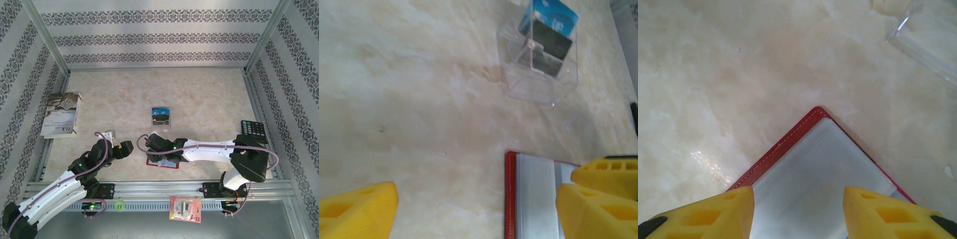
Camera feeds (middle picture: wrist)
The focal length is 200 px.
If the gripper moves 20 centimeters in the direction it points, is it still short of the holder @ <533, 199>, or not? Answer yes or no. No
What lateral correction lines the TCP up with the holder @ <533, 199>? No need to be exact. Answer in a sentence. The left-right offset of the holder @ <533, 199> with respect to the end effector is 0.06 meters to the right.
